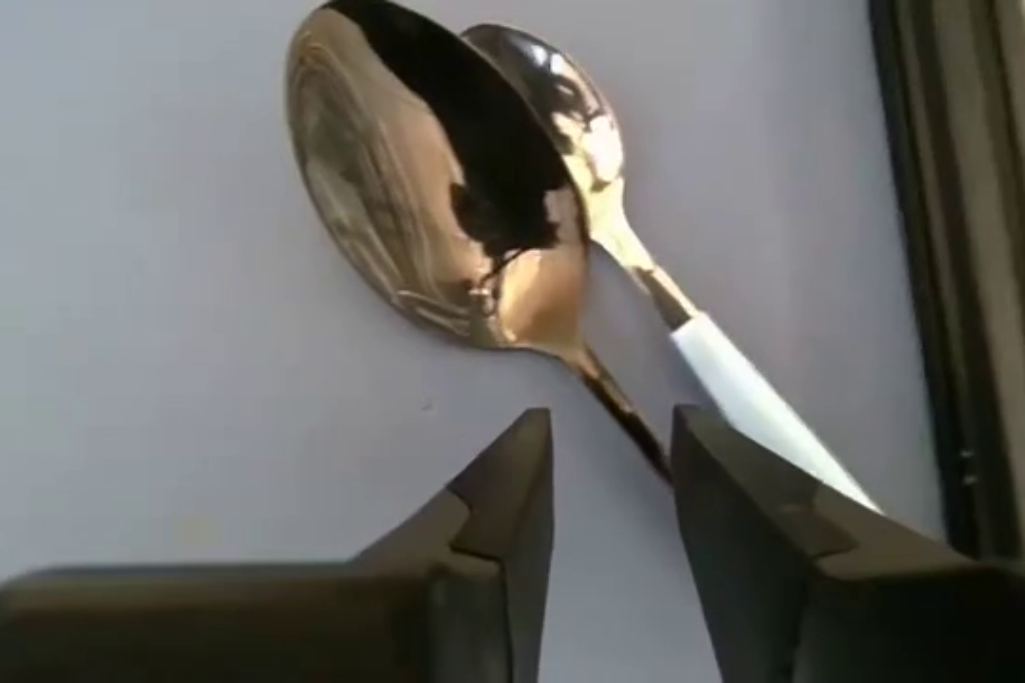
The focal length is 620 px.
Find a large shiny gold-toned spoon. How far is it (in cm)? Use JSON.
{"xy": [431, 164], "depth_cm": 9.9}
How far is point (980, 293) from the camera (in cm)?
12.1
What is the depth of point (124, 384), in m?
0.111
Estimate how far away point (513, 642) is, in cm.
6.9
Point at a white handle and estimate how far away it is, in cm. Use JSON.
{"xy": [752, 405], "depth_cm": 11.2}
